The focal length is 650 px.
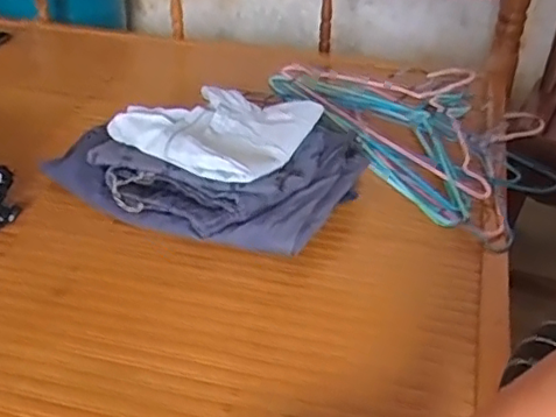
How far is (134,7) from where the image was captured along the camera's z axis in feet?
5.401

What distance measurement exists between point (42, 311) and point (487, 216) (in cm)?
46.0

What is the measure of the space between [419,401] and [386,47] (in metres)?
1.213

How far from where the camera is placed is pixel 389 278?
24.18 inches

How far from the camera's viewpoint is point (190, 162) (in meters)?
0.668

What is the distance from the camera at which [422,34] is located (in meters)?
1.491

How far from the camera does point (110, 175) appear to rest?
2.288 ft

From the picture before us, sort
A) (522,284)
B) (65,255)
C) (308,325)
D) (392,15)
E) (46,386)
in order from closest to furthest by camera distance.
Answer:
(46,386) → (308,325) → (65,255) → (522,284) → (392,15)

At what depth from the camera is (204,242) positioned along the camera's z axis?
0.643 meters

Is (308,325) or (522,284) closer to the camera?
(308,325)

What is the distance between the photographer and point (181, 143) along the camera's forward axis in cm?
67.0

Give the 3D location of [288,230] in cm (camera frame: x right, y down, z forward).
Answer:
(1.0, 2.1, 62.5)

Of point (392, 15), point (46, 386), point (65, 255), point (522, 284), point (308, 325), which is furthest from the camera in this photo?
point (392, 15)

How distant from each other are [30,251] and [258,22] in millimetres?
1115

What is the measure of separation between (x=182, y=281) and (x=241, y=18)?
1131 millimetres

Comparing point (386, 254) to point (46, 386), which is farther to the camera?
point (386, 254)

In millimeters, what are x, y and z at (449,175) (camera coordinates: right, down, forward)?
(196, -38, 744)

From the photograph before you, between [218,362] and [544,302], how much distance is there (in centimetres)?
70.3

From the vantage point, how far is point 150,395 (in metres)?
0.500

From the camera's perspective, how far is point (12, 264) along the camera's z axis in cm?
63.0

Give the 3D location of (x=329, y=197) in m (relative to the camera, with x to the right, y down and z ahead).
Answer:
(0.052, -0.011, 0.663)

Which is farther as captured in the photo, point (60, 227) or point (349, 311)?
point (60, 227)

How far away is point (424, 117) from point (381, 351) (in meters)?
0.423
